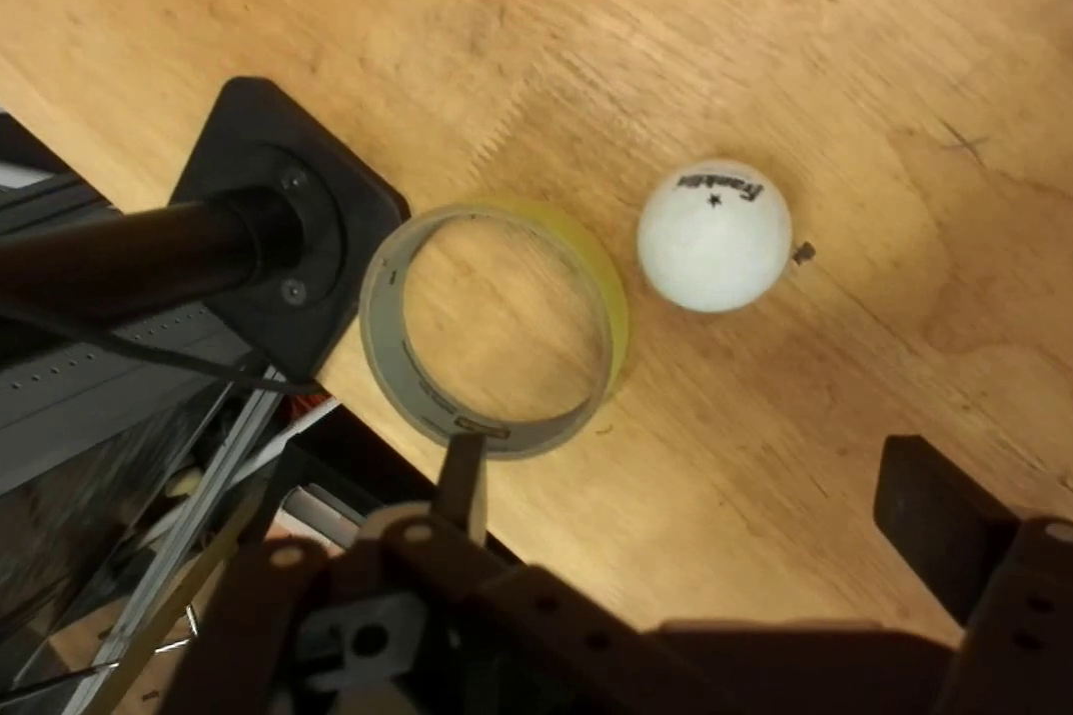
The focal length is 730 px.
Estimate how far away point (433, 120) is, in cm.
22.9
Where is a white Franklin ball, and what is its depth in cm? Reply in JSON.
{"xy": [714, 238], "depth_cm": 18.0}
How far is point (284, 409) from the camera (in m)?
1.325
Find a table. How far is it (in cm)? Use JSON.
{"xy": [753, 435], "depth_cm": 23.4}
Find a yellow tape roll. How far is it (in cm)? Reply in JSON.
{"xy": [612, 295], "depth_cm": 21.9}
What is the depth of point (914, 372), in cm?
21.3
